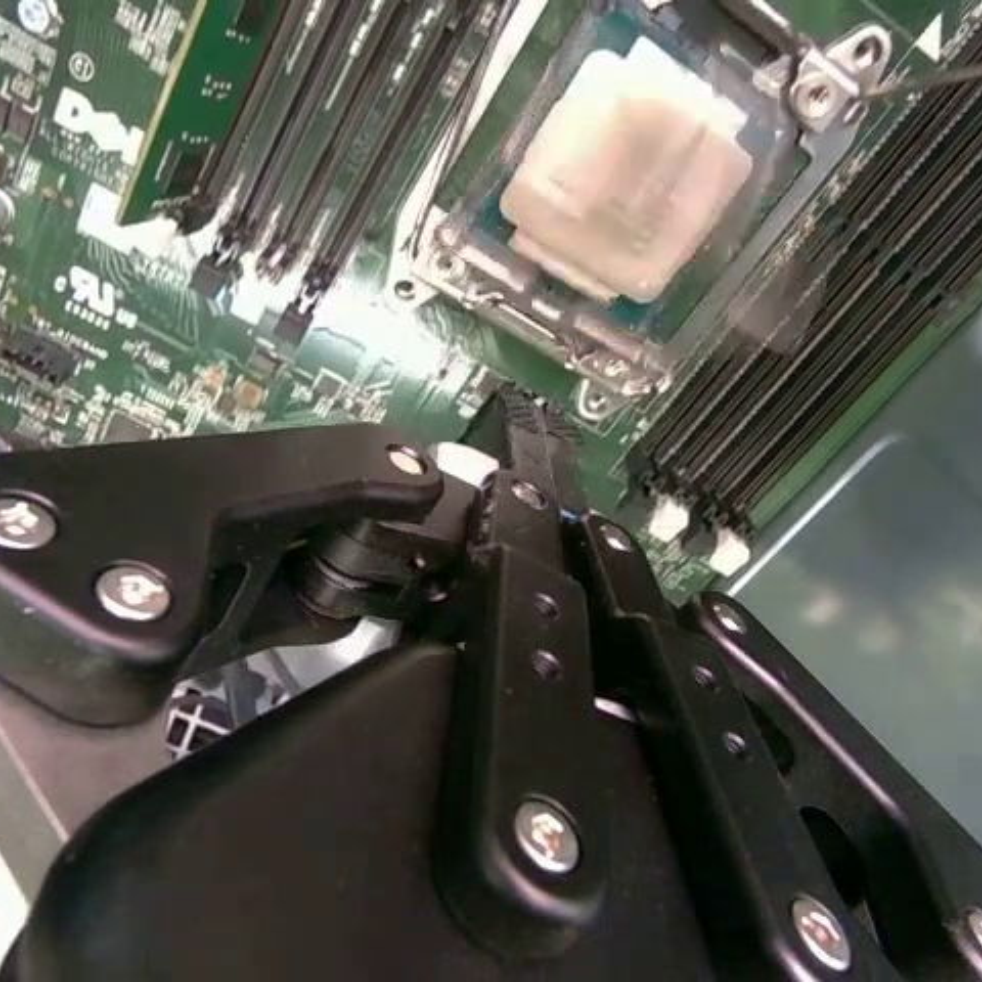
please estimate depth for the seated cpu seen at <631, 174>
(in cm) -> 17.1 cm.
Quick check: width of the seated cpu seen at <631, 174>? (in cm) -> 4.3 cm.
